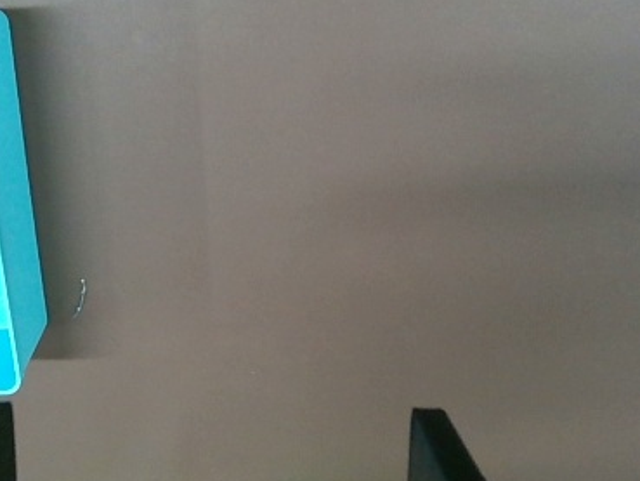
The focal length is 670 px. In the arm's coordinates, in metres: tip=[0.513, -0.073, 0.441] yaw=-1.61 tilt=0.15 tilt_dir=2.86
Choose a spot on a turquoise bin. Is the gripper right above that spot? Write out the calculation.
Turquoise bin: at (7, 202)
Going straight down, the gripper lands at: (260, 147)
Offset right in the image: about -0.211 m
Offset up in the image: about -0.033 m
Image right, in the arm's axes = (cos(yaw), sin(yaw)) = (cos(-1.61), sin(-1.61)) = (-0.039, -0.999)
Image up, in the arm's axes = (-sin(yaw), cos(yaw)) = (0.999, -0.039)
Move = offset right * image right + offset up * image up = -0.211 * (-0.039, -0.999) + (-0.033) * (0.999, -0.039) = (-0.025, 0.212) m
Goal = tip + move = (0.513, -0.073) + (-0.025, 0.212) = (0.488, 0.139) m
Distance to move = sqrt((-0.025)^2 + 0.212^2) = 0.213 m
Lined up (within 0.02 m)? 0.213 >= 0.02, so no
